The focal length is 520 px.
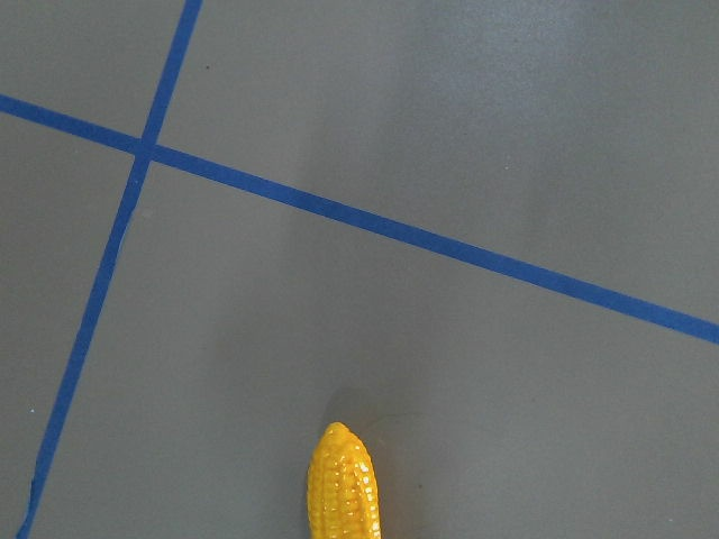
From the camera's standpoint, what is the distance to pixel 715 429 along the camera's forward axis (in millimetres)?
279

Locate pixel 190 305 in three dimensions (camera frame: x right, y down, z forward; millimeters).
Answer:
(-100, 23, 307)

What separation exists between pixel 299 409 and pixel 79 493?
147 millimetres

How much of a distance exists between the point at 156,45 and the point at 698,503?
1.321 ft

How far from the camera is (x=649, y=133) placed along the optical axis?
281 mm

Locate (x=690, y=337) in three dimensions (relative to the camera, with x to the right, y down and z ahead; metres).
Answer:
(0.179, 0.038, 0.280)

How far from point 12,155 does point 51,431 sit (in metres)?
0.171

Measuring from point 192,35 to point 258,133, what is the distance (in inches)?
2.81

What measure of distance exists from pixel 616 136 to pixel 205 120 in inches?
9.17

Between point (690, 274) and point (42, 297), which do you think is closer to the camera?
point (690, 274)

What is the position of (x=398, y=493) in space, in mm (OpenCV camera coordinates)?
(22, 129, 295)

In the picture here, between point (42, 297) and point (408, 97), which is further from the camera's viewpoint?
point (42, 297)

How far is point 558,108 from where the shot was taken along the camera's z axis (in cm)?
28.6

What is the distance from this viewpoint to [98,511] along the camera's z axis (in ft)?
1.027

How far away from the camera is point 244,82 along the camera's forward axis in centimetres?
30.3

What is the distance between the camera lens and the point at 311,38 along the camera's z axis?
0.299 m

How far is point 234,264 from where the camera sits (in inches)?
11.97

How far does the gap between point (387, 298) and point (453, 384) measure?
2.41 inches

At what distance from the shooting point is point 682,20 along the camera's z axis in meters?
0.279

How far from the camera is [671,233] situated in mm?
280
